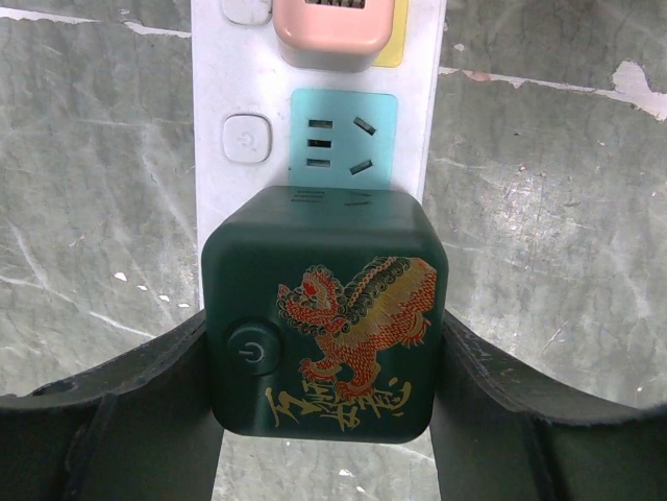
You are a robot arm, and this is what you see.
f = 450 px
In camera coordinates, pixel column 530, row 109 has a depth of 16.9 cm.
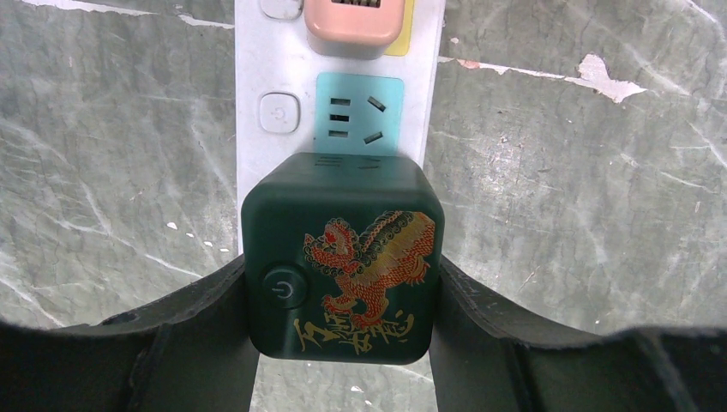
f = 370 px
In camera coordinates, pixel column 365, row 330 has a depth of 10.8 cm.
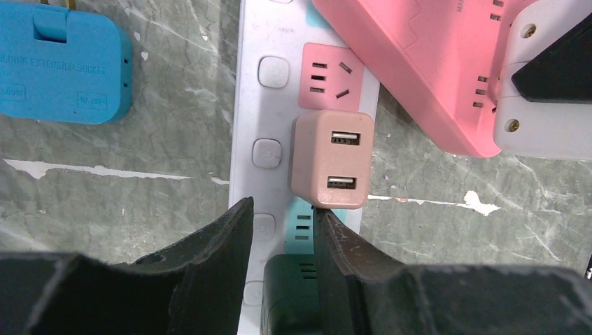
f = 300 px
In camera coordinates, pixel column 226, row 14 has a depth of 17.4 cm.
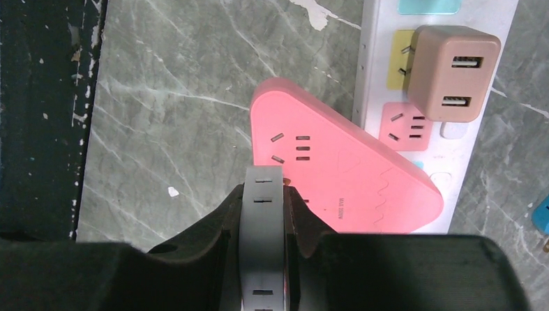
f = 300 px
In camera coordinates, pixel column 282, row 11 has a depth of 19.3 cm.
